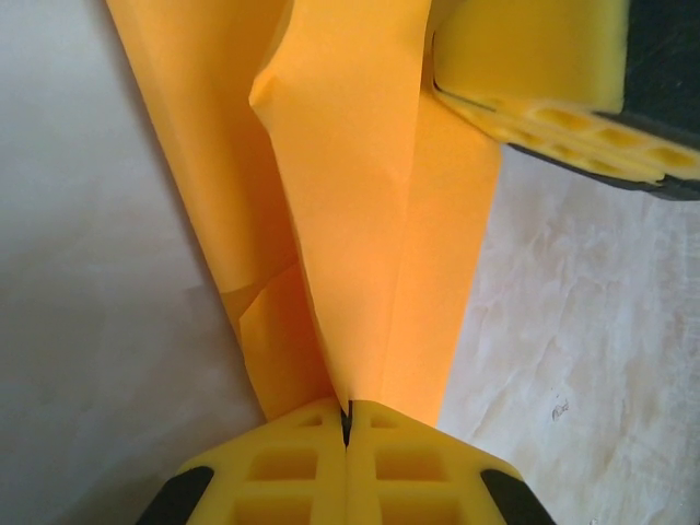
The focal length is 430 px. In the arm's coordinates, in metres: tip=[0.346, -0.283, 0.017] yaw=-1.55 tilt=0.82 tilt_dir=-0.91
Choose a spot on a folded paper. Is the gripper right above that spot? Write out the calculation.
Folded paper: at (361, 219)
Going straight down, the gripper lands at: (335, 418)
Gap right in the picture: about -0.005 m (as if seen from straight overhead; perspective puts the point's pixel right of the landing spot)
Gap up in the picture: about 0.043 m
Picture right, in the arm's axes = (cos(yaw), sin(yaw)) = (cos(-1.55), sin(-1.55)) = (0.021, -1.000)
Picture up, in the arm's axes = (-sin(yaw), cos(yaw)) = (1.000, 0.021)
Move = gap right * picture right + gap up * picture up = -0.005 * (0.021, -1.000) + 0.043 * (1.000, 0.021) = (0.043, 0.006) m
Goal = tip + move = (0.346, -0.283) + (0.043, 0.006) = (0.389, -0.277) m
Length of the move = sqrt(0.043^2 + 0.006^2) = 0.043 m
Lined up (within 0.02 m)? 0.043 >= 0.02, so no
